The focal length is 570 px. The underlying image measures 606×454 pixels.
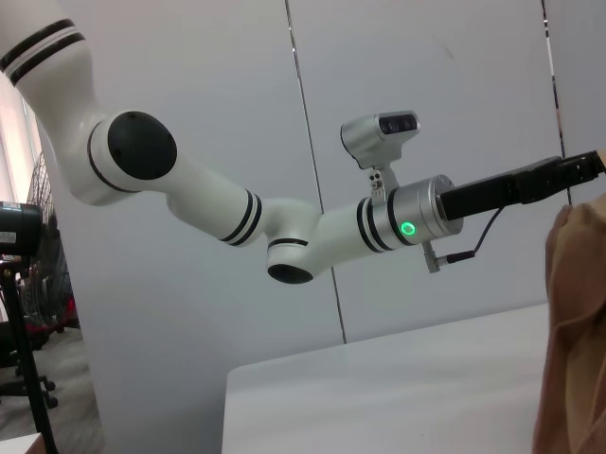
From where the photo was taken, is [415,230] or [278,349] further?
[278,349]

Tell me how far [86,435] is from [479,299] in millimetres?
2249

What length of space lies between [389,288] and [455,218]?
1.376 ft

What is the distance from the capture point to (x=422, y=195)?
1.674 ft

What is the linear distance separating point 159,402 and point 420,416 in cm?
44.9

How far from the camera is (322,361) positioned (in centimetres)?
82.7

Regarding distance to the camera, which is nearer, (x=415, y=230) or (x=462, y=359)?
(x=415, y=230)

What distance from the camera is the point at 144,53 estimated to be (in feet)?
2.758

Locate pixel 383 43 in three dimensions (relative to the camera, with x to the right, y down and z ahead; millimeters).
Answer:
(112, -282, 880)

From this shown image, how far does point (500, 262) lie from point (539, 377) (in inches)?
11.97

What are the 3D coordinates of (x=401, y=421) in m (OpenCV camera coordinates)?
(0.095, 0.201, 0.599)

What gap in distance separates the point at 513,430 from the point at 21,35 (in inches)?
21.38

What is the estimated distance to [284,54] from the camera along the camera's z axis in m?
0.863

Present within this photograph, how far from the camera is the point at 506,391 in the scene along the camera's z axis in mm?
629

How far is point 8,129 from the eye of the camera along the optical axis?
13.111ft

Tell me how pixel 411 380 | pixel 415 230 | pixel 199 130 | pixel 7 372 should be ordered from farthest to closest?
1. pixel 7 372
2. pixel 199 130
3. pixel 411 380
4. pixel 415 230

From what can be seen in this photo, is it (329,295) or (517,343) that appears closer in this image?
(517,343)

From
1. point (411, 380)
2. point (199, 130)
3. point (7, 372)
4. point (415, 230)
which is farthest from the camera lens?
point (7, 372)

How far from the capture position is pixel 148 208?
86.0 centimetres

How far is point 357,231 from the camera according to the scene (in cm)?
55.2

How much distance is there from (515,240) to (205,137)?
0.515 meters

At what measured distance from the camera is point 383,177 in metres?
0.534

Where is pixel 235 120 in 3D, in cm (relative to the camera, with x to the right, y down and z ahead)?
(-11.1, -16.2, 86.1)
